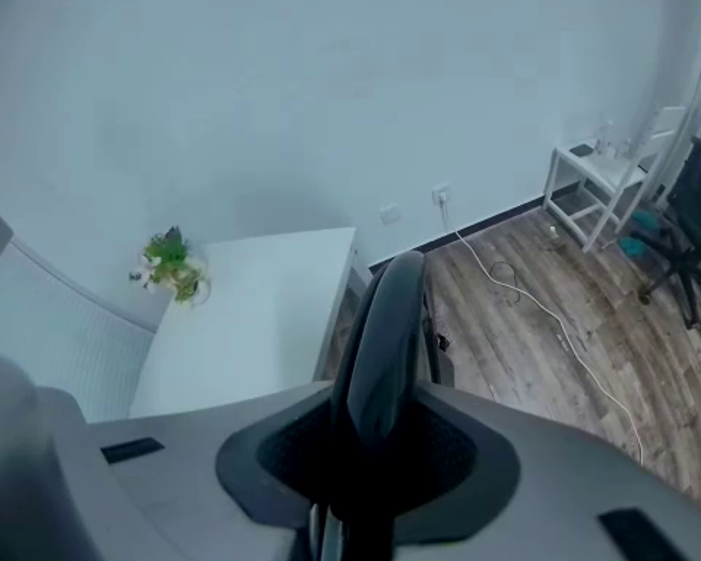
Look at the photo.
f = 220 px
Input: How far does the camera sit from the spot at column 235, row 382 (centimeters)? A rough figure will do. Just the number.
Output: 39
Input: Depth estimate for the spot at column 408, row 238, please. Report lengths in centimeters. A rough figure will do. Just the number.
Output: 114
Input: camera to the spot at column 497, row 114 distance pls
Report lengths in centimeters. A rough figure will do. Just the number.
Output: 63
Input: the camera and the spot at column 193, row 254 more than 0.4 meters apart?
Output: yes
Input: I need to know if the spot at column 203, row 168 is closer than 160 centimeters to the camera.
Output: yes
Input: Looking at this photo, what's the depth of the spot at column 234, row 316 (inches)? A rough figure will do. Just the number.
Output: 19
